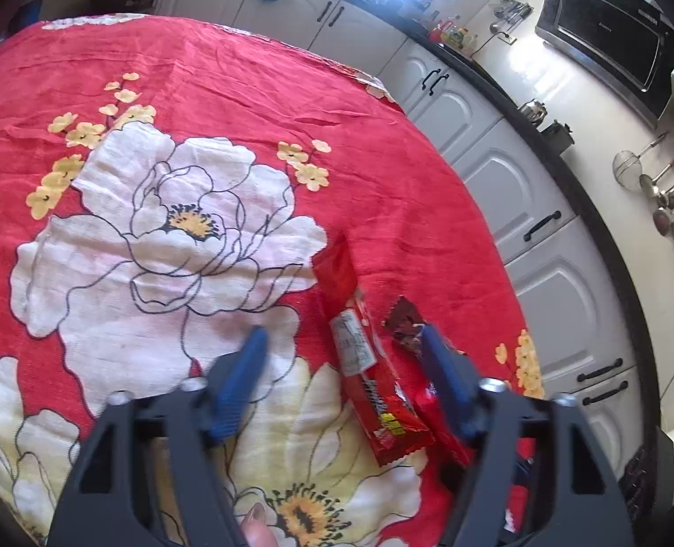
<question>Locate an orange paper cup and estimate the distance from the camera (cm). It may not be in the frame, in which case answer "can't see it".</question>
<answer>can't see it</answer>
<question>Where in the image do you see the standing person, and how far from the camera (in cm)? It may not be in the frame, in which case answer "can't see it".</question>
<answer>can't see it</answer>
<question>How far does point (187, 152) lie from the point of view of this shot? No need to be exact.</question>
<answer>13 cm</answer>
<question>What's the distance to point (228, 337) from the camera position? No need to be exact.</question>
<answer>11 cm</answer>
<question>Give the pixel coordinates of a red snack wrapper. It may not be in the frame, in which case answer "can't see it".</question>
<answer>(375, 382)</answer>
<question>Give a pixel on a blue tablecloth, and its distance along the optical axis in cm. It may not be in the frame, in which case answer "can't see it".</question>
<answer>can't see it</answer>
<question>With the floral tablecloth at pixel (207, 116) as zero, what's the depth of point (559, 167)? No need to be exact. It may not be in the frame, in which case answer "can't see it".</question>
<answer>32 cm</answer>
